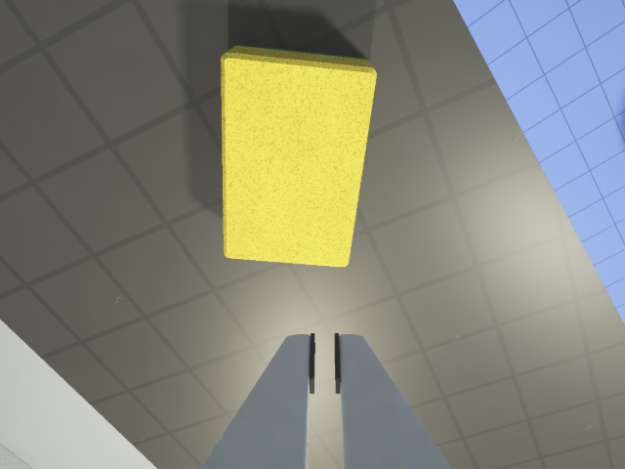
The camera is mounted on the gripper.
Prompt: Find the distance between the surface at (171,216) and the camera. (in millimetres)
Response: 262 mm

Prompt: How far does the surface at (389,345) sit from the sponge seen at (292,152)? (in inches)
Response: 6.6 in

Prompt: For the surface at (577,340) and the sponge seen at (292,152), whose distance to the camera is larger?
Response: the surface at (577,340)

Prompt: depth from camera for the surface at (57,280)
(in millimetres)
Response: 286 mm

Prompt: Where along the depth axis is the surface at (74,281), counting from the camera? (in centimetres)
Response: 28.6 cm

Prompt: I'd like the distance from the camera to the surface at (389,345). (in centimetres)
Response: 30.9 cm

